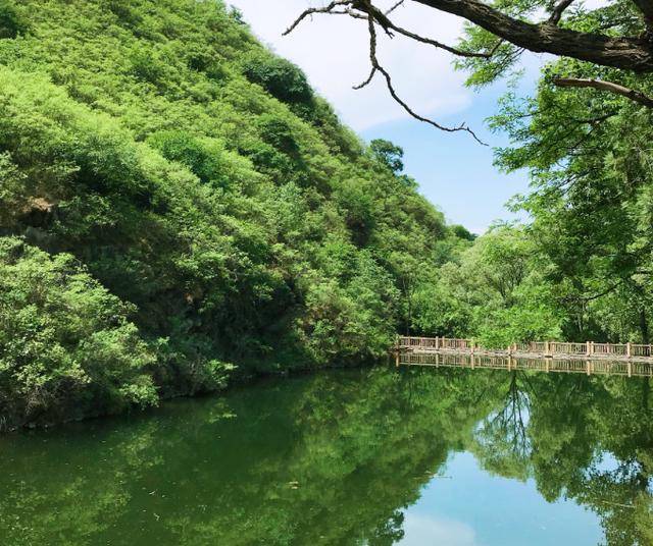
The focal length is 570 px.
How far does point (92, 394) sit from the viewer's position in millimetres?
12352

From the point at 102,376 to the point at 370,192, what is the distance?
1295 inches

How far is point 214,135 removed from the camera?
3059 cm

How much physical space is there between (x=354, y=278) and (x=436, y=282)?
1025cm

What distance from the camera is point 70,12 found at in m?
31.9

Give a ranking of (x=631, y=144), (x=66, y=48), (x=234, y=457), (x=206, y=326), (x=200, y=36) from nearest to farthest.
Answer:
(x=631, y=144)
(x=234, y=457)
(x=206, y=326)
(x=66, y=48)
(x=200, y=36)

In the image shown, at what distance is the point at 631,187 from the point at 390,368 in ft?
63.9

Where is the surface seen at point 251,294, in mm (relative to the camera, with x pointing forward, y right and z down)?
(21688, -2862, 837)

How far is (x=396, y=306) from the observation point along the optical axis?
32875 millimetres

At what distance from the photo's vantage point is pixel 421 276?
37.5m

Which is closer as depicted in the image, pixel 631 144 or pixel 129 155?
pixel 631 144

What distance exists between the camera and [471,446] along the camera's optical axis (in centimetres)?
1219

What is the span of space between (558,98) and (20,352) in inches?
406

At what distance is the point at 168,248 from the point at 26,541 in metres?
12.8

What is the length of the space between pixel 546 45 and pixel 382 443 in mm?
10320

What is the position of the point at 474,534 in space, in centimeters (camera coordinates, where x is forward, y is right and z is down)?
(727, 190, 335)

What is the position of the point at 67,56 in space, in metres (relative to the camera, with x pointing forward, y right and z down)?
(27.56, -12.55, -10.52)

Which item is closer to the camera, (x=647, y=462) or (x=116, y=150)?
(x=647, y=462)

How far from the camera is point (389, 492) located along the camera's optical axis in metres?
8.60

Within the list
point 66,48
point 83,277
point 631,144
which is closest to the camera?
point 631,144

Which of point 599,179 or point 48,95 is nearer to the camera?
point 599,179

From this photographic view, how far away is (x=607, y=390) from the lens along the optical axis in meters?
20.1

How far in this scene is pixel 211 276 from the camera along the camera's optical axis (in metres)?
18.1
